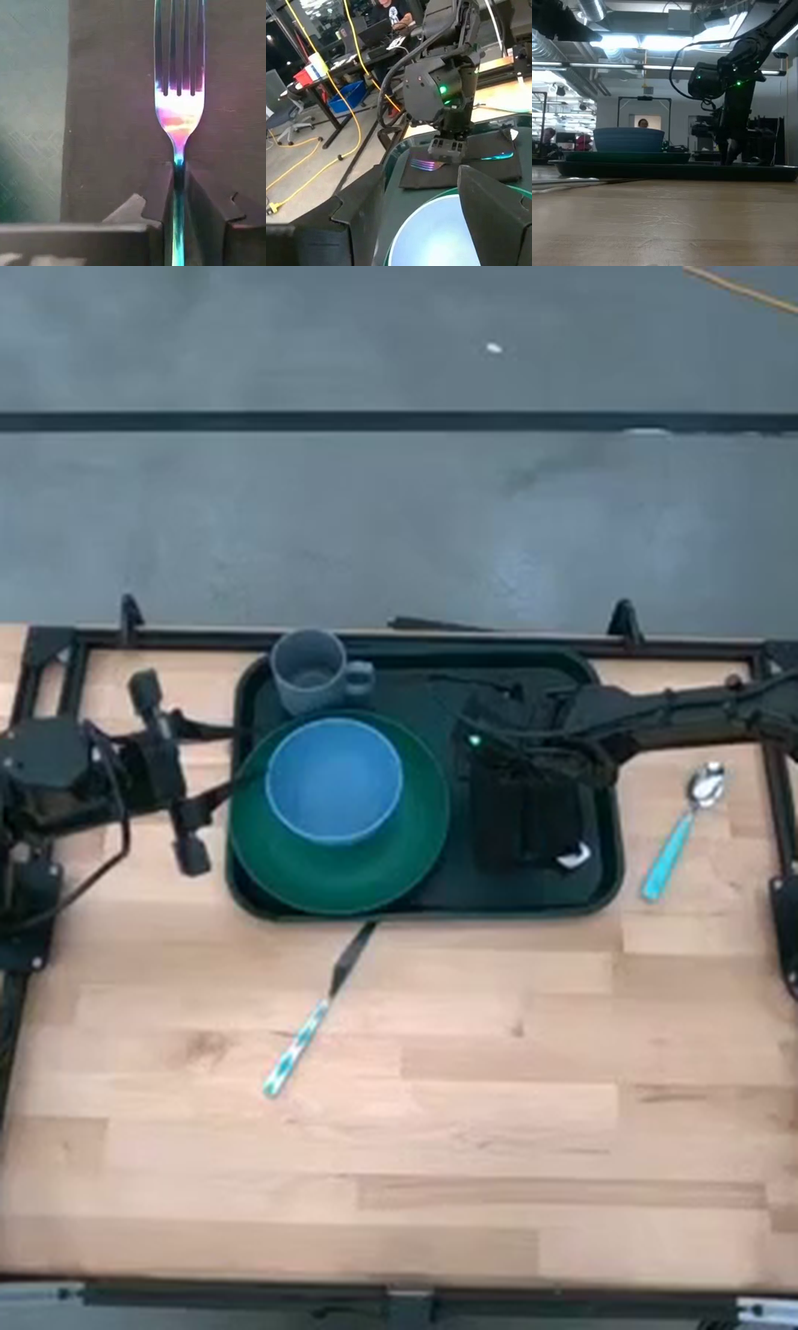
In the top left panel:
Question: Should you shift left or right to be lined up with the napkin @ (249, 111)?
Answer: My answer: right.

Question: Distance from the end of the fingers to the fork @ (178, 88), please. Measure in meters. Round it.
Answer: approx 0.04 meters

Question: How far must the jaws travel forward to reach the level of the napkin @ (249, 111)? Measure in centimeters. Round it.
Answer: Roughly 2 centimeters.

